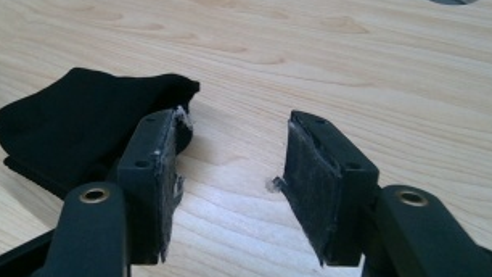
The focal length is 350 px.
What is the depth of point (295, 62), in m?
0.26
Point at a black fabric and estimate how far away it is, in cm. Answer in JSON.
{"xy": [63, 131], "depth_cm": 18.9}
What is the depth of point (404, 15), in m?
0.29
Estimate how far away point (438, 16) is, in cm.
28.1
